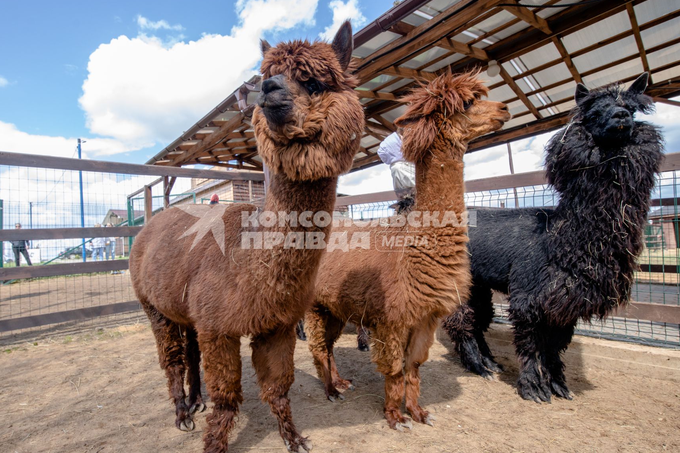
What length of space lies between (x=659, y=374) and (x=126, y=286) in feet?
39.4

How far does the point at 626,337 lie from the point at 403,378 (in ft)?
10.8

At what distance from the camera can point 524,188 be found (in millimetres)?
4785

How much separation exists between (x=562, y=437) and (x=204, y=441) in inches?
106

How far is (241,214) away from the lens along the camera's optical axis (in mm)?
2509

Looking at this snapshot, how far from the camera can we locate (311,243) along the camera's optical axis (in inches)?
82.1

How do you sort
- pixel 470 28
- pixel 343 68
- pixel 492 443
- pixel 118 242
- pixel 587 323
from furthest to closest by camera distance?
pixel 118 242 > pixel 470 28 > pixel 587 323 > pixel 492 443 > pixel 343 68

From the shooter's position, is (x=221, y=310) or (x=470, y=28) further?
(x=470, y=28)

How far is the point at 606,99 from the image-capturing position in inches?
118

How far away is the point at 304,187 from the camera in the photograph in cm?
202

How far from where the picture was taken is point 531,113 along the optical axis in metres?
8.89

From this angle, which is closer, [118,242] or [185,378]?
[185,378]

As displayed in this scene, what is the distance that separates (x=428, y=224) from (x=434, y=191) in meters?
0.26

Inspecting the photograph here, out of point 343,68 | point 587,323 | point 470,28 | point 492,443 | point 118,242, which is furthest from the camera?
point 118,242

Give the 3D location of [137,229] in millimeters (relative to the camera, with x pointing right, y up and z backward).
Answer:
(-3763, -52, -6168)

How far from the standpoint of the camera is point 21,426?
279 centimetres

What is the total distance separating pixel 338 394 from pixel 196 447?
4.68 feet

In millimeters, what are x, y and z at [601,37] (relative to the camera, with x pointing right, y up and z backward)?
(4743, 3437, -6542)

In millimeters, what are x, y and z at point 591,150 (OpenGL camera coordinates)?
(2125, 644, -3030)

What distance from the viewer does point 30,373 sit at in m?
3.97

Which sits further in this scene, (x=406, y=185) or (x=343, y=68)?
(x=406, y=185)

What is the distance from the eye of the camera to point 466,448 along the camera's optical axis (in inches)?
101

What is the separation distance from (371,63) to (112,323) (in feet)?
22.9
